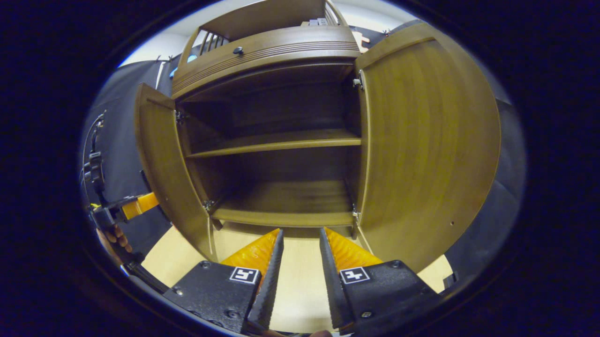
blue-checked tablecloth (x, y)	No blue-checked tablecloth visible
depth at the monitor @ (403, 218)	Not in this picture
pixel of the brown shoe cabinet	(281, 140)
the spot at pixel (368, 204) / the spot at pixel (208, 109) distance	65.4 cm
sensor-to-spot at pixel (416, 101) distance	12.5 cm
